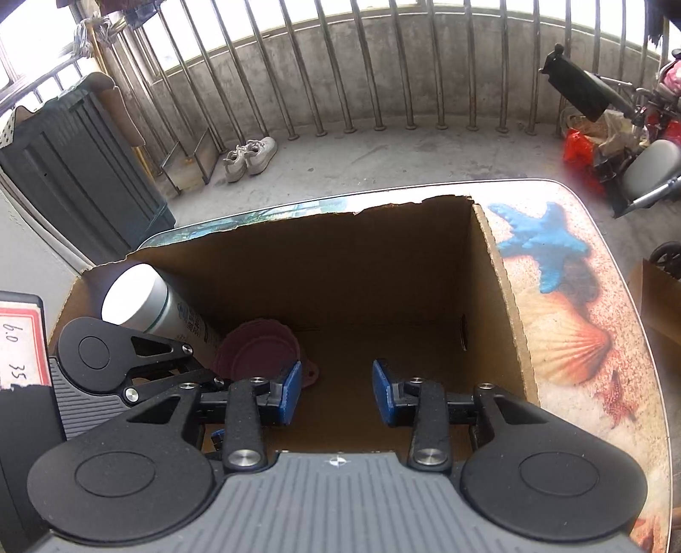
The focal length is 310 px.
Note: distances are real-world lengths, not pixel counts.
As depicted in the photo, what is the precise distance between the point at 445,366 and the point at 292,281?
120 mm

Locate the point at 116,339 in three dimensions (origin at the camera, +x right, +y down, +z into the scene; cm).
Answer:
(-11.6, 2.3, 13.7)

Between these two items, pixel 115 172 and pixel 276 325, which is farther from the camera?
pixel 115 172

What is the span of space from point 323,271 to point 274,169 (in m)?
1.282

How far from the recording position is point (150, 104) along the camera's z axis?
1322 millimetres

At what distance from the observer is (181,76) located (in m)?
1.218

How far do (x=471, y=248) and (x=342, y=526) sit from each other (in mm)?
149

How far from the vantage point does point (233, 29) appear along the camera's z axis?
3.298ft

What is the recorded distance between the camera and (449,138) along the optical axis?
118.3 cm

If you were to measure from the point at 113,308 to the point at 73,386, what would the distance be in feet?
0.277

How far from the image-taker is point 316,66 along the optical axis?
115.3 cm

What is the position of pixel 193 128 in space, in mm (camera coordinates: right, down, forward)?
(-821, -937, 1491)

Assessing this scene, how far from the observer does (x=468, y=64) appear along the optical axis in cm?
98.7

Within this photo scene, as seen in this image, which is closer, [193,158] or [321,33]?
[321,33]

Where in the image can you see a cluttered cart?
[616,141]

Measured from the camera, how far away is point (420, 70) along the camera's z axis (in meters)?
1.079

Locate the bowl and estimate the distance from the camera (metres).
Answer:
(255, 350), 0.236 metres

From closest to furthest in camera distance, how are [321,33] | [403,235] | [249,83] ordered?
[403,235] < [321,33] < [249,83]

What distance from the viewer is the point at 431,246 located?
175 mm

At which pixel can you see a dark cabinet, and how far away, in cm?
[81, 169], 72.2 cm
